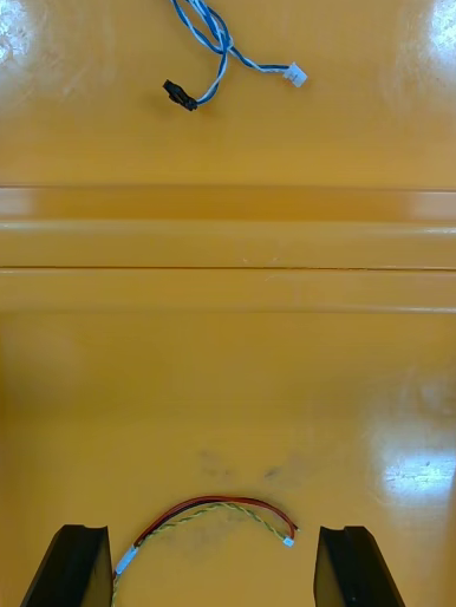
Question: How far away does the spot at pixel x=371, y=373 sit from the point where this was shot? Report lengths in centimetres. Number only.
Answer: 23.3

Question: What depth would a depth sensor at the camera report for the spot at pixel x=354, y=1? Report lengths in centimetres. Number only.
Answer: 18.0

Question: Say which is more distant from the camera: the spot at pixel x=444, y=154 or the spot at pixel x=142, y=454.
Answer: spot at pixel x=142, y=454

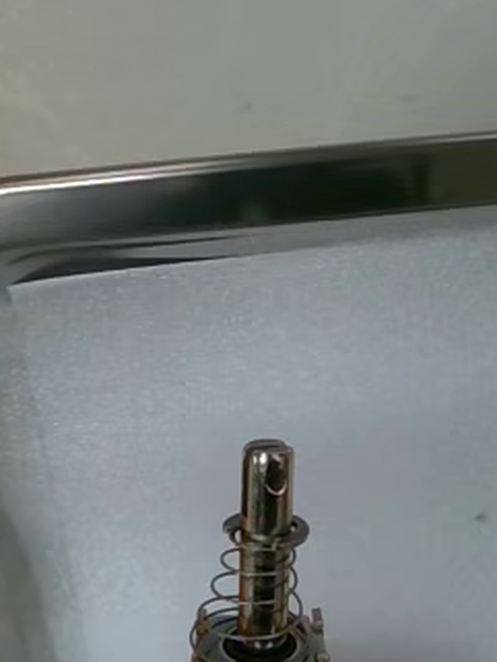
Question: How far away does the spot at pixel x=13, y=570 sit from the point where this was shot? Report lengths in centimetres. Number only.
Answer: 17.8

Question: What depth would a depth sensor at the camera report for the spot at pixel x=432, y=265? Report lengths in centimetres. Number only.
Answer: 16.6

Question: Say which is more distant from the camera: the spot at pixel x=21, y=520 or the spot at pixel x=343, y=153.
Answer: spot at pixel x=21, y=520

